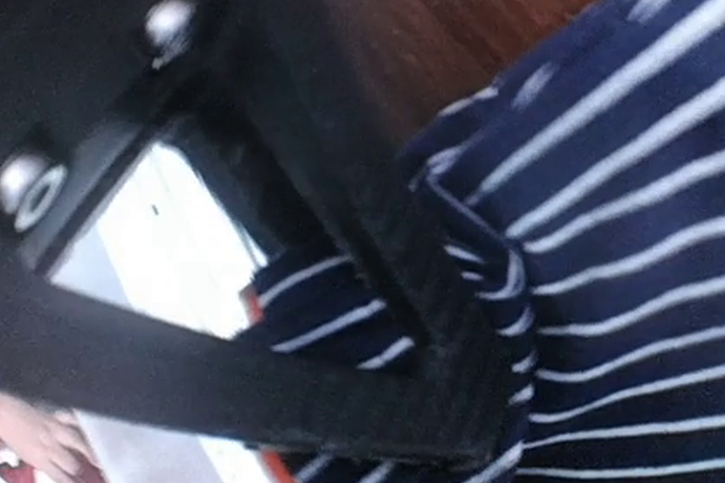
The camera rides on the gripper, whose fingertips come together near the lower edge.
[INFO] distance, fingertips to the striped cloth at (696, 203): 6.5 centimetres
